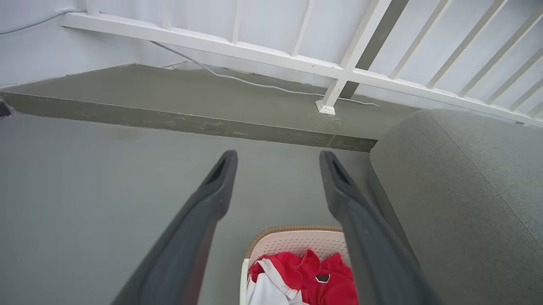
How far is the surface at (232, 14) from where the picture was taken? The depth of the surface at (232, 14) is 77.1cm.
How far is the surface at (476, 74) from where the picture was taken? The depth of the surface at (476, 74) is 81.9cm.
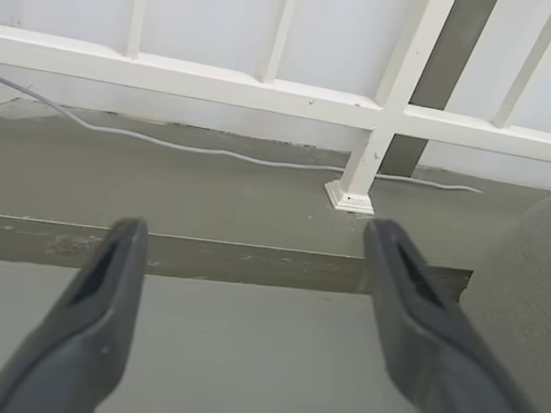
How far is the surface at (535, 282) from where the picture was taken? The depth of the surface at (535, 282) is 61.2cm.
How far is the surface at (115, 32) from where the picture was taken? The depth of the surface at (115, 32) is 93.3cm.
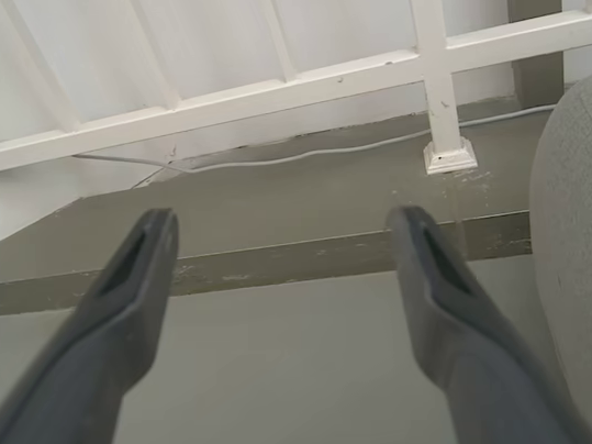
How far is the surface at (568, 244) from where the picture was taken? The depth of the surface at (568, 244) is 40.0cm.
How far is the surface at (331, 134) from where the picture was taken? The depth of the surface at (331, 134) is 100.8cm.
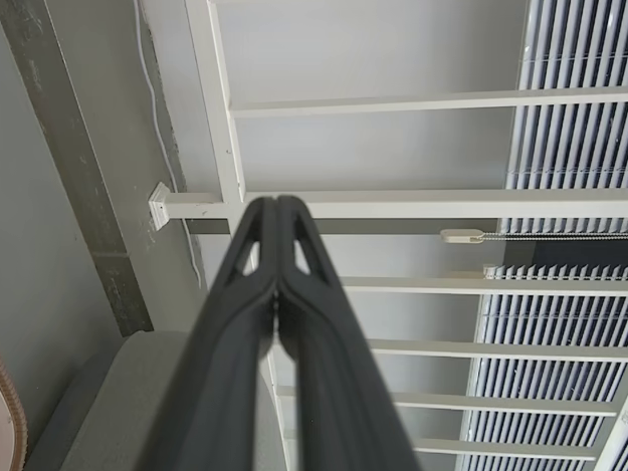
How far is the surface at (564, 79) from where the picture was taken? The depth of the surface at (564, 79) is 80.6cm.
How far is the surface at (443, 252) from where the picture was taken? The depth of the surface at (443, 252) is 121.0cm.
